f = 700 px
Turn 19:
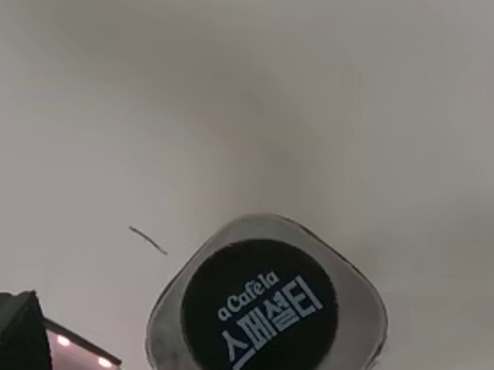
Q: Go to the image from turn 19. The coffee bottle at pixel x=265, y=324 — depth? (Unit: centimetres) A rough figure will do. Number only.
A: 17
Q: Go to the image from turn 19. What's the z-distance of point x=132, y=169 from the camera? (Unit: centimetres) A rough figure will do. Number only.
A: 35
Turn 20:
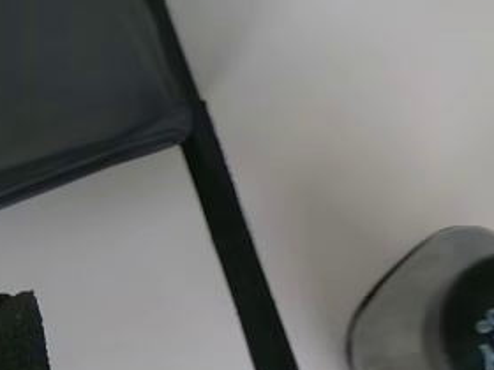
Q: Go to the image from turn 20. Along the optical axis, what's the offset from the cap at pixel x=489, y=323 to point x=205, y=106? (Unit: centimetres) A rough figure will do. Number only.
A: 20
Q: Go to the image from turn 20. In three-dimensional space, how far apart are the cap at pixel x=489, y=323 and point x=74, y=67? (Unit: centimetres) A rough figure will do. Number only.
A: 18
